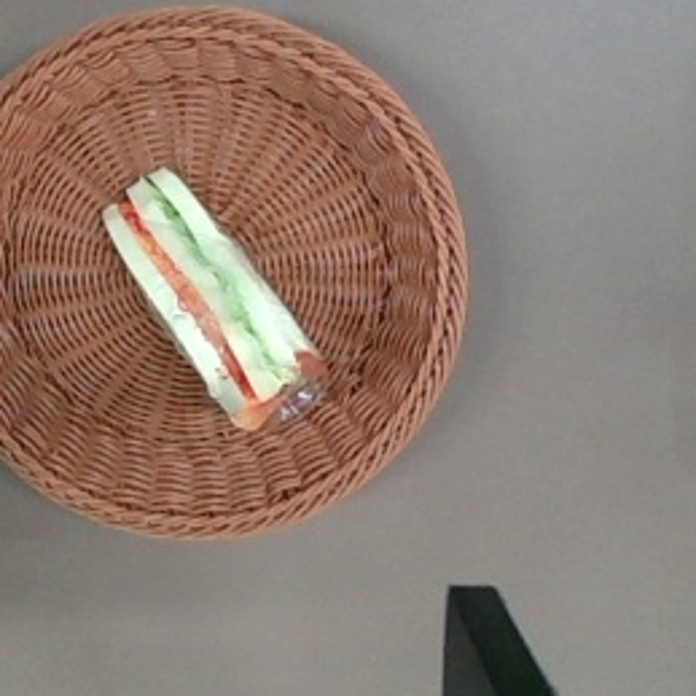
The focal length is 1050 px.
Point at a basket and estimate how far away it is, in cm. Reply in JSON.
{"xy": [310, 159], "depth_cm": 58.3}
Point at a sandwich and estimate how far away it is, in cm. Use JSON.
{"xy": [232, 326], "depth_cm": 51.1}
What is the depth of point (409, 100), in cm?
58.8
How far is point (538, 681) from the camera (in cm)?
12.1
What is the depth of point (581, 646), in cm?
66.0
